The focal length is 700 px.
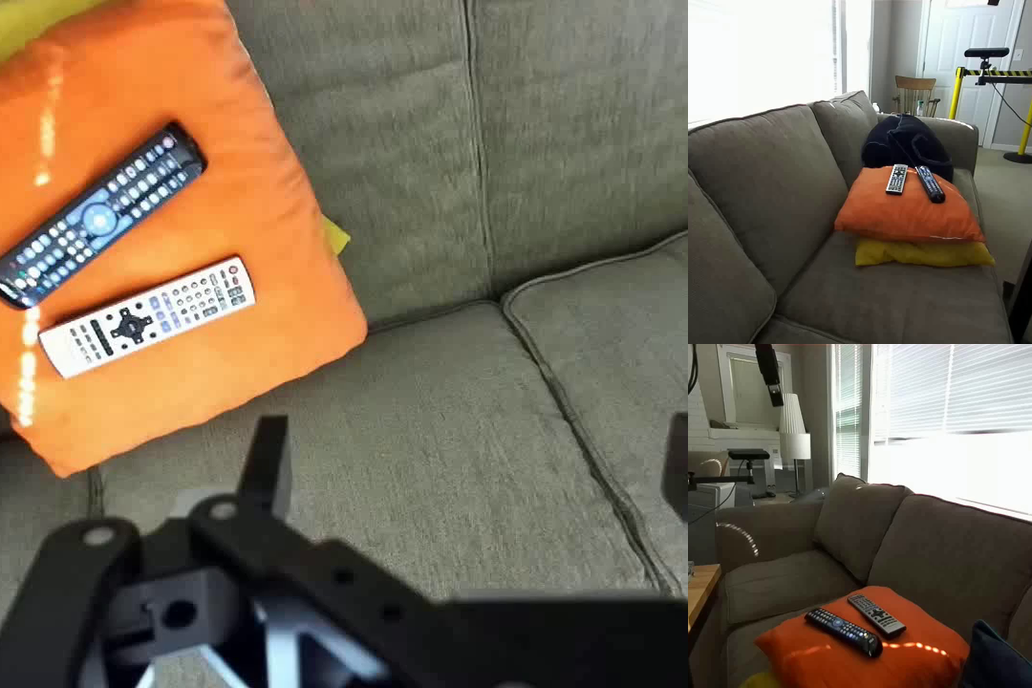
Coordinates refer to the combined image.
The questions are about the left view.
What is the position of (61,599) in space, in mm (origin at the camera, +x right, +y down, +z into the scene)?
(-38, 34, 94)

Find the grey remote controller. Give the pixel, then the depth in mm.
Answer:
(146, 317), 644 mm

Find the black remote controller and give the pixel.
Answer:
[92,218]

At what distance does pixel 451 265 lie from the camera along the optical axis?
95.1cm

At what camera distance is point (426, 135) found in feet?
2.801

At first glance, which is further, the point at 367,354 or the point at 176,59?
the point at 367,354

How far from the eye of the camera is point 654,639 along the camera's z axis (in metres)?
0.088

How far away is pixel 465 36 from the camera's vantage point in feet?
2.665

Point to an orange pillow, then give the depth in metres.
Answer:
[271,335], 0.713 metres

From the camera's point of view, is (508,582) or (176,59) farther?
(508,582)

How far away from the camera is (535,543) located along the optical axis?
0.708 meters

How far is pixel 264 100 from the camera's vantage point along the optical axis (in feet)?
2.114

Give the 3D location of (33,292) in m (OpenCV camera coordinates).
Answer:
(-0.265, -0.044, 0.603)

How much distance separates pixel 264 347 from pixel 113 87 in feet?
0.913

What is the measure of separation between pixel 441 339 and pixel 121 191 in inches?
18.73

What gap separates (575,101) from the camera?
89.0 centimetres

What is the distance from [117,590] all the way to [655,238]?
3.502ft

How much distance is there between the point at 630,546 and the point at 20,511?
2.209 ft

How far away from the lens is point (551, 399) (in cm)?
81.9

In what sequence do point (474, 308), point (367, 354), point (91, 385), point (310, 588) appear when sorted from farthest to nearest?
point (474, 308)
point (367, 354)
point (91, 385)
point (310, 588)
